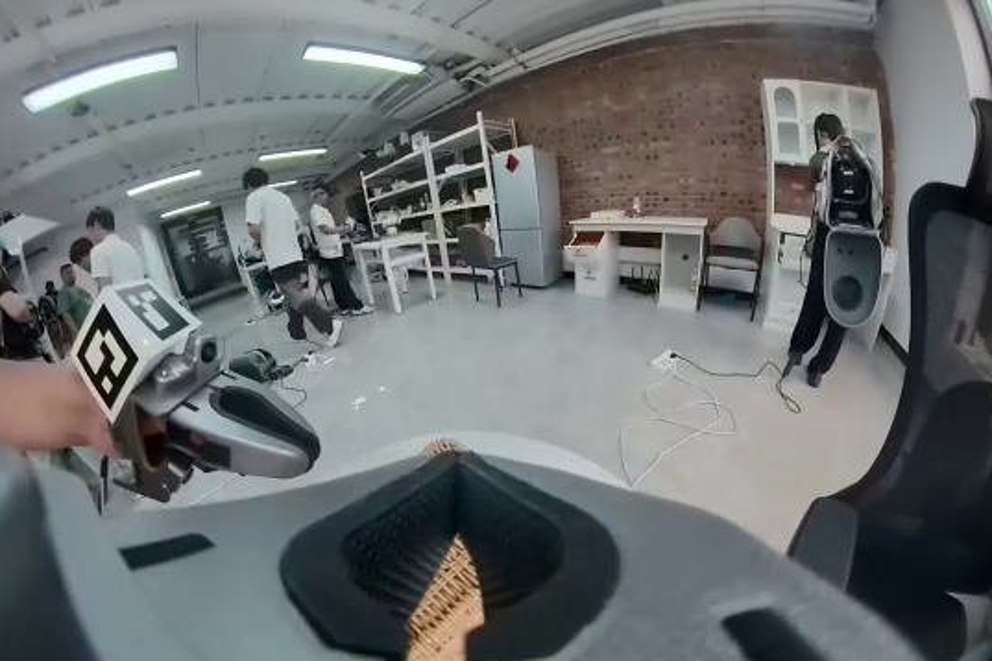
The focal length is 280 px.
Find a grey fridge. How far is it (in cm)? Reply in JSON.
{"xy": [525, 189], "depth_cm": 266.1}
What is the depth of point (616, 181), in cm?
247.5
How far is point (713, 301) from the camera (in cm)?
202.5
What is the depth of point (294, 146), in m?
4.547
